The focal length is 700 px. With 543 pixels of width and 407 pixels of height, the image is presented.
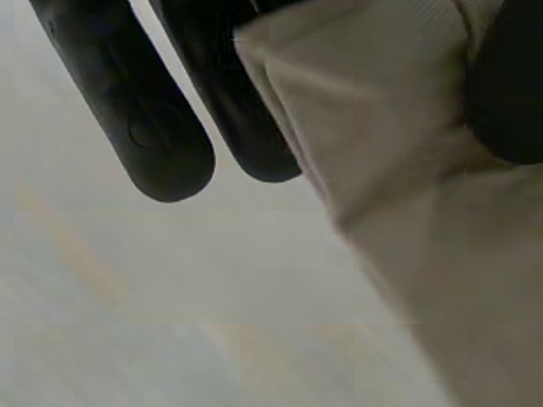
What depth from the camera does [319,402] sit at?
50.6 cm

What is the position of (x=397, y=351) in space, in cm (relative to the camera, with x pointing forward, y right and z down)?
(50.7, 9.3, 10.9)

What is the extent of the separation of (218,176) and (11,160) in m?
0.175

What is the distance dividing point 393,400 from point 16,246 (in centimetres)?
31.8

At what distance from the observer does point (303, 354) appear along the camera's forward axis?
0.517m

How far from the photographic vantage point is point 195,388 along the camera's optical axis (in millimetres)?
525

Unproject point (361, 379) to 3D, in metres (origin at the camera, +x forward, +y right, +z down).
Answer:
(0.505, 0.066, 0.128)

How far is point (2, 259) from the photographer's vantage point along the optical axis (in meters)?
0.578

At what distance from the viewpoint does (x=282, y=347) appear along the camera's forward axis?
520 mm

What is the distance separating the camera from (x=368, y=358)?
50.7 centimetres

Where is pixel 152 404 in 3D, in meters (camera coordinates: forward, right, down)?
(0.528, -0.086, 0.148)

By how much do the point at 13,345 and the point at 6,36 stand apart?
0.265 metres

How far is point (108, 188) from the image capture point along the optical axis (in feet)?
1.885

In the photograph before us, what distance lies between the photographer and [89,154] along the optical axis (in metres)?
0.585

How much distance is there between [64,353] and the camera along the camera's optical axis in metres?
0.549
